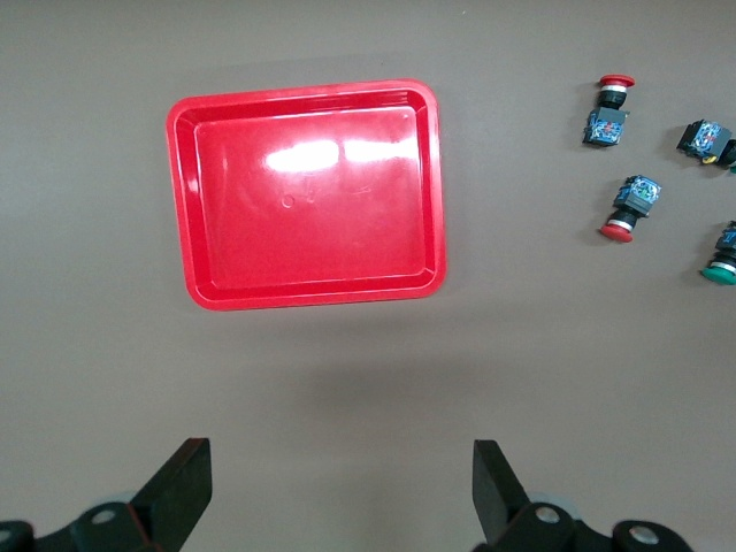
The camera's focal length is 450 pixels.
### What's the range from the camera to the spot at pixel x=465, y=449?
~63.6 cm.

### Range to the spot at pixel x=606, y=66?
~54.9 cm.

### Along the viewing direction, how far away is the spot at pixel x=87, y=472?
~66.0 cm.

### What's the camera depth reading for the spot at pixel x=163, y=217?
~59.1 cm.

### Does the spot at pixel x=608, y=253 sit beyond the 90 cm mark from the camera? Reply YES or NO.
NO.

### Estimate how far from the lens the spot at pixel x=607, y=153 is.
~56.7 cm.

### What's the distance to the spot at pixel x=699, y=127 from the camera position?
~54.3 cm.

